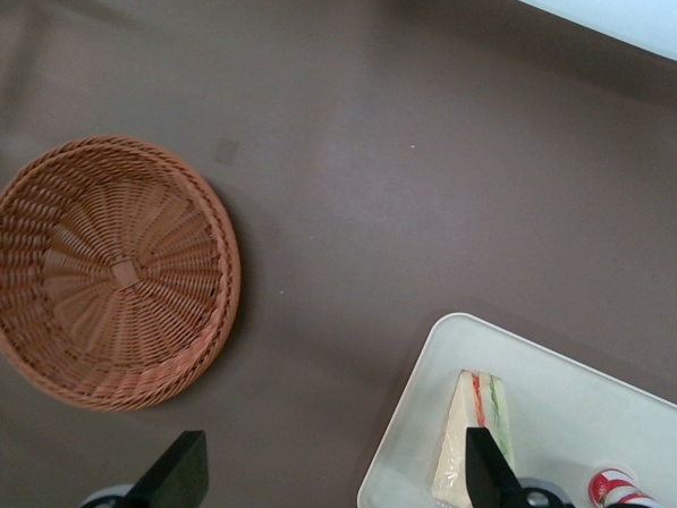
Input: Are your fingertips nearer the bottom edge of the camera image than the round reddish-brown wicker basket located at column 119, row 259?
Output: Yes.
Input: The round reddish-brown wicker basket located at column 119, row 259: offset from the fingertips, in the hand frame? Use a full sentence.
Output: The arm brings its fingertips to the round reddish-brown wicker basket by translating the gripper 273 millimeters to the left, 12 millimeters up and 354 millimeters forward.
